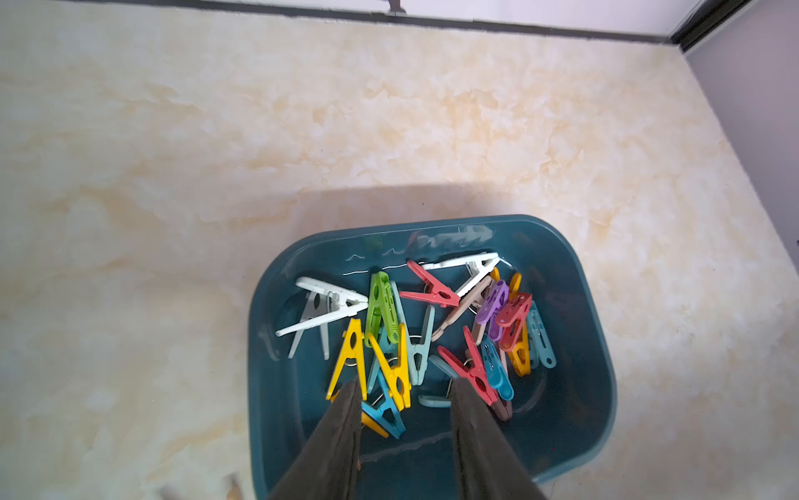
Seen from the reverse side of a transparent slide of this photo, which side of the green clothespin near (381, 309) is the yellow peg near (520, 353) on: right or left?
Answer:
Left.
When the yellow clothespin near (353, 336) is pulled away from the yellow peg near (520, 353), which side of the yellow clothespin near (353, 336) goes first, right or left?
Answer:
Left.
